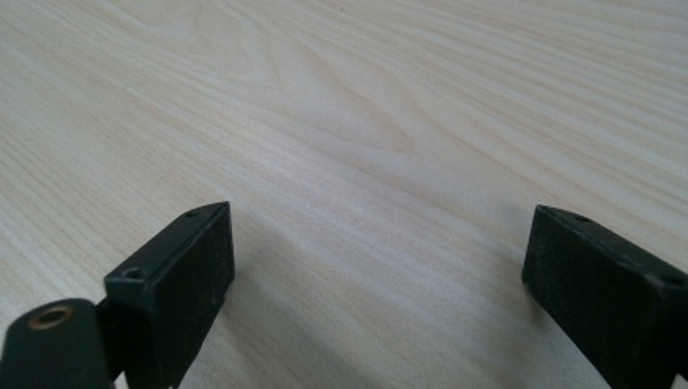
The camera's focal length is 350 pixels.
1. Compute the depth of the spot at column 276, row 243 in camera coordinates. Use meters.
Looks like 0.107 m.
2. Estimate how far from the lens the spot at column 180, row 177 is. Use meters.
0.118 m, roughly.
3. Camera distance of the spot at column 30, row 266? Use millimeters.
I'd estimate 103 mm.
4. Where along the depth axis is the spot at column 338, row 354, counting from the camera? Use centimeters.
It's 9.3 cm away.
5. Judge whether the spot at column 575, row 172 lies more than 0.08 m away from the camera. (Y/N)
Y
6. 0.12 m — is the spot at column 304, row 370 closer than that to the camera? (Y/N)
Y
